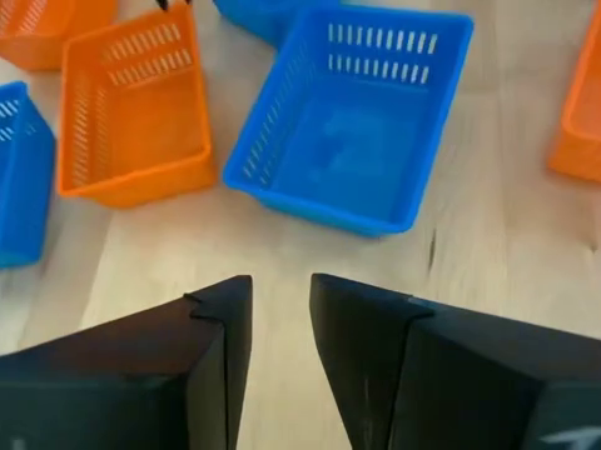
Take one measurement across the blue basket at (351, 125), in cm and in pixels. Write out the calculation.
Actual size ≈ 11.8 cm
Opposite edges: (266, 81), (441, 134)
Size in pixels = √((441 − 266)² + (134 − 81)²) = 183 px
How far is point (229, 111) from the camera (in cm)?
35.4
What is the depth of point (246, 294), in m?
0.09
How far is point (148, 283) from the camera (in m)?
0.30
